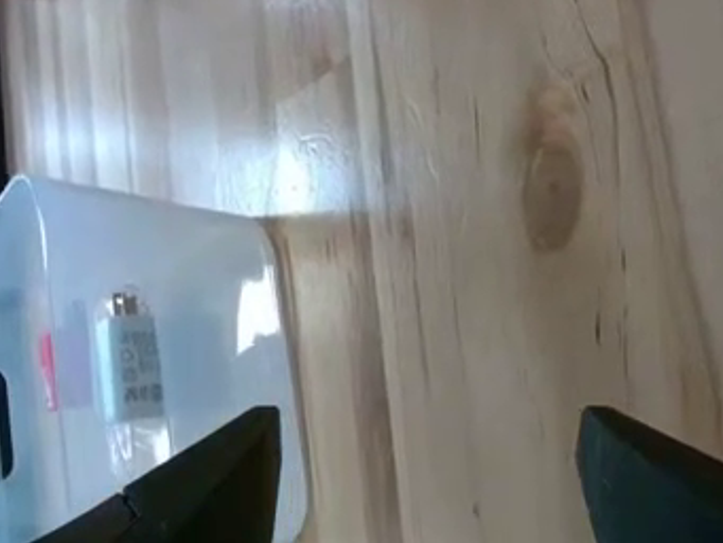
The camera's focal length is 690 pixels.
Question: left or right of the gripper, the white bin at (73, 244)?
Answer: Left

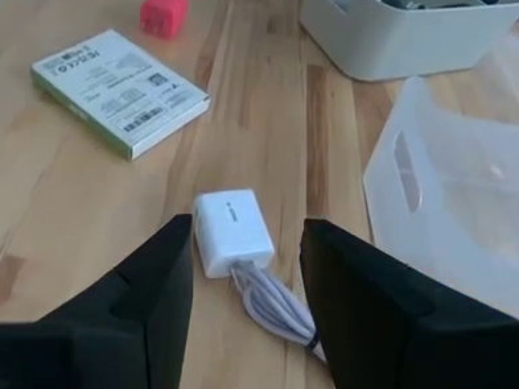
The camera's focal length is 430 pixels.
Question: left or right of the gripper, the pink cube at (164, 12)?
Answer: Left

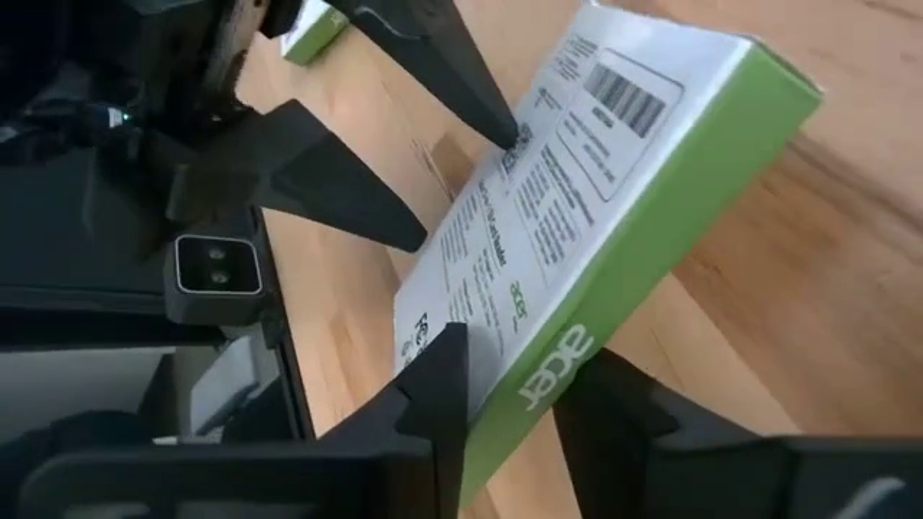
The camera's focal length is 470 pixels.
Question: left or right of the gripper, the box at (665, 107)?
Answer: Right

